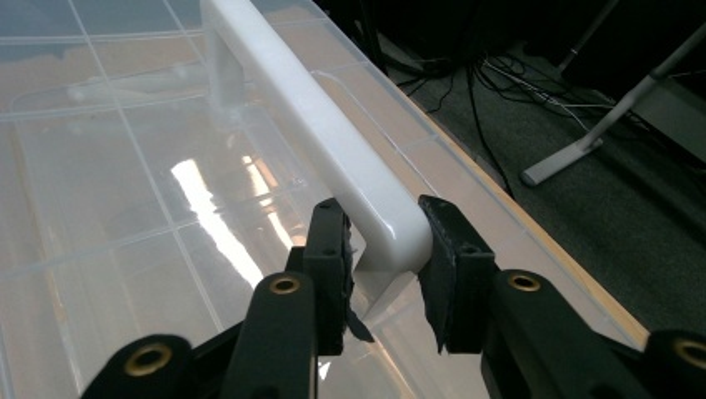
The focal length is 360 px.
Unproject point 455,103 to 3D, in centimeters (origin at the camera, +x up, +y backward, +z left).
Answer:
(41.2, -155.3, -44.3)

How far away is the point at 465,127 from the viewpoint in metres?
1.485

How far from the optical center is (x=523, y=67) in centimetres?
181.1

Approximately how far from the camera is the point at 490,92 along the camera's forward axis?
1.649 metres

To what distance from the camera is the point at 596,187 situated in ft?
4.717

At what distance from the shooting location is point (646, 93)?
1259mm

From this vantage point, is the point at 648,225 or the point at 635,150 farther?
the point at 635,150

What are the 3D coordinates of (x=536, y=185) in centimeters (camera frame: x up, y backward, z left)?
(5.5, -137.7, -70.5)

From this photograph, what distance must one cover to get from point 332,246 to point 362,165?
0.029 metres

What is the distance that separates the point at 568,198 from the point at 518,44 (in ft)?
3.248

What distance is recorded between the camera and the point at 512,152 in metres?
1.453

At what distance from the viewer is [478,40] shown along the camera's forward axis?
1570mm

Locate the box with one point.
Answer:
(515,216)

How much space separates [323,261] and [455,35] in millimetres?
1593

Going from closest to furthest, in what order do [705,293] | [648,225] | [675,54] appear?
[675,54]
[705,293]
[648,225]

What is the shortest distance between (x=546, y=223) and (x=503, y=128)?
1.498 feet

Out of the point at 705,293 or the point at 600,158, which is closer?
the point at 705,293

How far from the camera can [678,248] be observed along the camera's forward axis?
1.331 meters
